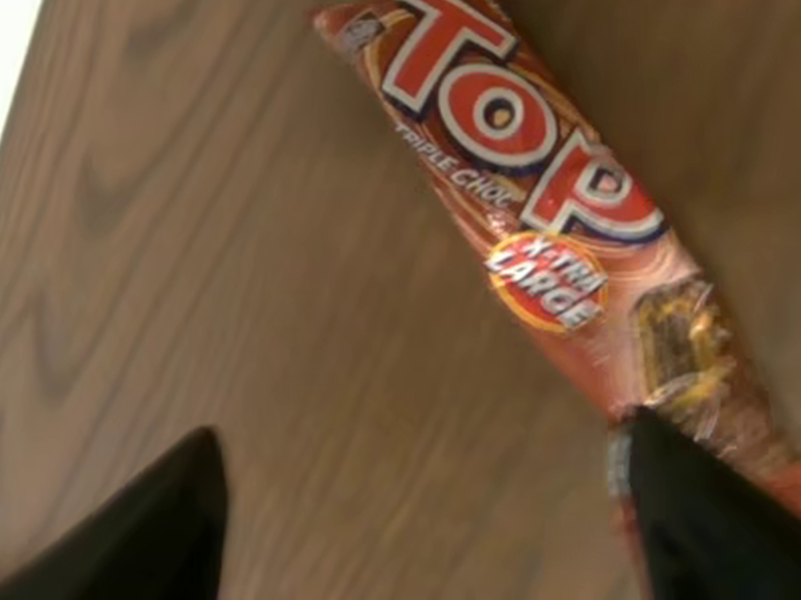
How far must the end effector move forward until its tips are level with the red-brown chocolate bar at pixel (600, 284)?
7.6 cm
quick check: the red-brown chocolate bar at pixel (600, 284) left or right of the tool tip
right
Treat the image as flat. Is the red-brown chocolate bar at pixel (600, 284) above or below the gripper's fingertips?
above
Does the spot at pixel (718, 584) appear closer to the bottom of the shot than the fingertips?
yes
